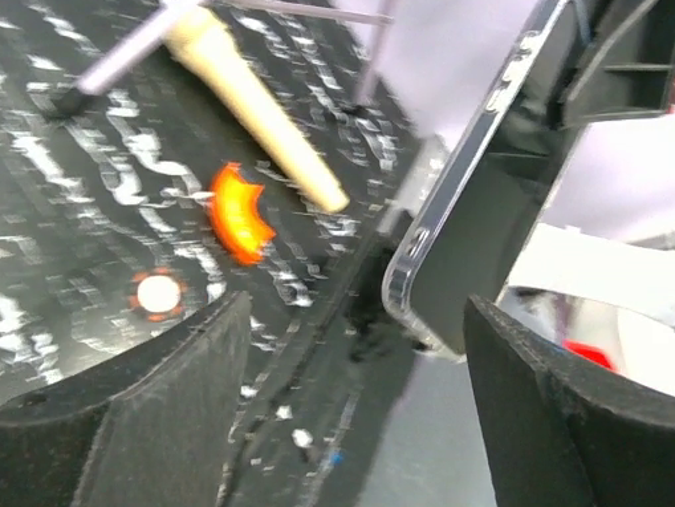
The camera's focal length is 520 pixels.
Question: Of the spot at pixel <178, 430> and the spot at pixel <259, 149>, which one is farther from the camera?
Answer: spot at pixel <259, 149>

Question: Is it the spot at pixel <177, 337> or the spot at pixel <410, 240> that's farther from the camera?
Answer: spot at pixel <410, 240>

Question: From the viewpoint of this shot, is the spot at pixel <7, 151> under 20 centimetres away?
Answer: No.

Question: What is the depth value of the spot at pixel <149, 193> in cm?
Answer: 40.7

Question: Determine whether the spot at pixel <121, 235> is positioned at a distance of less than 90 centimetres from the camera.
Answer: Yes.

